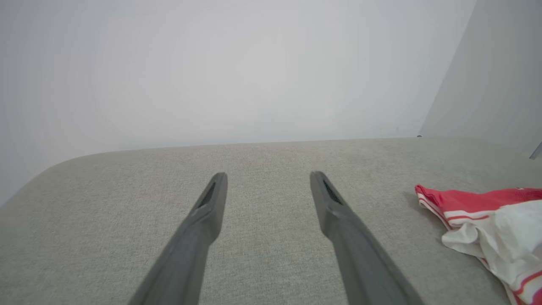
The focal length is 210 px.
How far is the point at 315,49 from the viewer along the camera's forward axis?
51.4 cm

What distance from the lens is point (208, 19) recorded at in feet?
1.399

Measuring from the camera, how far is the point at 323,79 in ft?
1.842

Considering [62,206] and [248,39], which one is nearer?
[62,206]

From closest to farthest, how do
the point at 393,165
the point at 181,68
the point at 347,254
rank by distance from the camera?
the point at 347,254 → the point at 393,165 → the point at 181,68

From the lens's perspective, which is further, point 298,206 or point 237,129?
point 237,129

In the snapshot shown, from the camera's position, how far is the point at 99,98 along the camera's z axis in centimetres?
45.2

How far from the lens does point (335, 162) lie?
368 mm

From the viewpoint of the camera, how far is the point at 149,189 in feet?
0.979

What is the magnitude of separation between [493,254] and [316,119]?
18.41 inches

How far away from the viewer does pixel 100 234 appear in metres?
0.231

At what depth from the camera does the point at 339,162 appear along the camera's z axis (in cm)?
36.8

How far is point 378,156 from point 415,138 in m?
0.179

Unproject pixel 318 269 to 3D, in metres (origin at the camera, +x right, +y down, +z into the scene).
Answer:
(0.048, 0.122, 0.202)

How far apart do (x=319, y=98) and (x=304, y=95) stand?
0.046 metres

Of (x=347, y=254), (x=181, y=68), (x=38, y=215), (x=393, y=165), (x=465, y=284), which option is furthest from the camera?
(x=181, y=68)

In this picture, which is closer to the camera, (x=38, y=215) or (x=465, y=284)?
(x=465, y=284)

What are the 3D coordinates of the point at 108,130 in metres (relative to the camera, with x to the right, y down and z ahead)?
(-0.381, -0.035, 0.489)

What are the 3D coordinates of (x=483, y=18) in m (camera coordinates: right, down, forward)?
(0.629, -0.371, 0.572)

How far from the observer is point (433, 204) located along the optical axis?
0.259 m

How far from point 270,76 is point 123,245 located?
1.448ft

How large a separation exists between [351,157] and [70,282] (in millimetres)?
408

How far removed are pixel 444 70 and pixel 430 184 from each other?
0.546m
